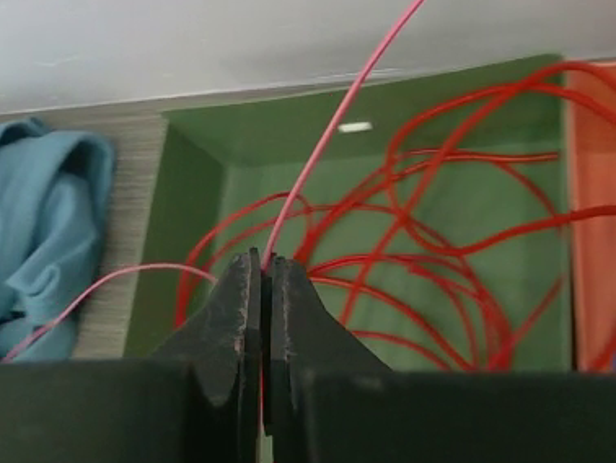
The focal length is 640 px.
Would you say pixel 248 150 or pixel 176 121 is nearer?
pixel 176 121

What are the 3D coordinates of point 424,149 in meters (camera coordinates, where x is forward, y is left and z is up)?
(0.308, -0.056, 0.040)

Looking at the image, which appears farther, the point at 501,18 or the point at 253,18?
the point at 253,18

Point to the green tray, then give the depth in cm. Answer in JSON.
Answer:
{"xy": [191, 185], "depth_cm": 32.3}

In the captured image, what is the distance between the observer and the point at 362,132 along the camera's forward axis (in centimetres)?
29.9

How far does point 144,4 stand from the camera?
31.0cm

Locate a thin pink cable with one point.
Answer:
[401, 25]

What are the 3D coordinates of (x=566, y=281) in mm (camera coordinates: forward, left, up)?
(210, -83, -16)

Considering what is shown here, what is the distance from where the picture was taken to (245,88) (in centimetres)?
37.4

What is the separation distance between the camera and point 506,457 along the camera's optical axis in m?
0.033

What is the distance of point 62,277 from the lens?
0.335 m

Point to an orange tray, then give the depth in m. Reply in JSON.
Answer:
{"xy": [607, 299], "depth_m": 0.257}

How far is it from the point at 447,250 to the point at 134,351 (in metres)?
0.147

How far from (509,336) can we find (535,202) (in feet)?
0.195

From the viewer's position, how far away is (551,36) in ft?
0.934

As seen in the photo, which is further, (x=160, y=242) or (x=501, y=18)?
(x=160, y=242)

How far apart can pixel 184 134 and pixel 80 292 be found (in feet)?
0.364

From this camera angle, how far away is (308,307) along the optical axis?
0.111 meters

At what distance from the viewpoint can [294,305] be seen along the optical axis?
0.111 metres
